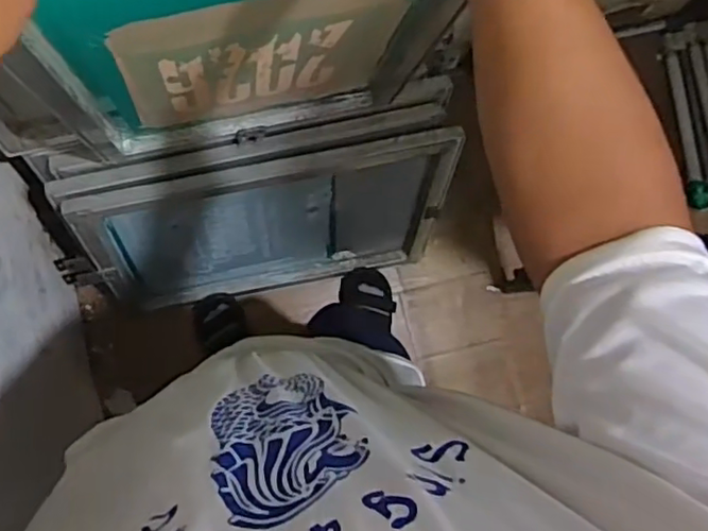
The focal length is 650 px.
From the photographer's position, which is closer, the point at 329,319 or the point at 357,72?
the point at 357,72

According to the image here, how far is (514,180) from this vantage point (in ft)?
1.215

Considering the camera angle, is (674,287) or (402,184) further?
(402,184)

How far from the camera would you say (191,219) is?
1.170 m

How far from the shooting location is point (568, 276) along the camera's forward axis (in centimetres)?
35.0

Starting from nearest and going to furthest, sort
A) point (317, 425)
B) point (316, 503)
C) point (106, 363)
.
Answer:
point (316, 503) < point (317, 425) < point (106, 363)

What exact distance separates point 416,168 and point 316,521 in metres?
0.951

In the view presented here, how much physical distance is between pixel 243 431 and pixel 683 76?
1549 millimetres

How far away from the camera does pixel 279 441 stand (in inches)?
14.85

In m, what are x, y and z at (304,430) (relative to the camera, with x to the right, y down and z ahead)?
(-0.031, 0.095, 0.382)

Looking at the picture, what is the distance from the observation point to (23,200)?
1.100 m

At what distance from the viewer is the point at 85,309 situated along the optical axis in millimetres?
1375

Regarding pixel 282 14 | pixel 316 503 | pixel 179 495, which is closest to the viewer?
pixel 316 503

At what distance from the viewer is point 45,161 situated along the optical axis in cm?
97.2

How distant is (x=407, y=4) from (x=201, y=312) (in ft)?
3.078

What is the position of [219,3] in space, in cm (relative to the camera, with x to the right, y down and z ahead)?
(-13.0, -25.2, 59.4)

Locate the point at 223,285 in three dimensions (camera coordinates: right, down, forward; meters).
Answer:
(-0.293, 0.042, 1.407)

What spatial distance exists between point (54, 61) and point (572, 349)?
530 mm

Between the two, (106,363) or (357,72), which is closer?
(357,72)

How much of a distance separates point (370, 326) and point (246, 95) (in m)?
0.703

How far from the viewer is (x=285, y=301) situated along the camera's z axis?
1.469m

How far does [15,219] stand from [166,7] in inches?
24.78

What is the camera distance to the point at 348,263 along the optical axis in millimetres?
1443
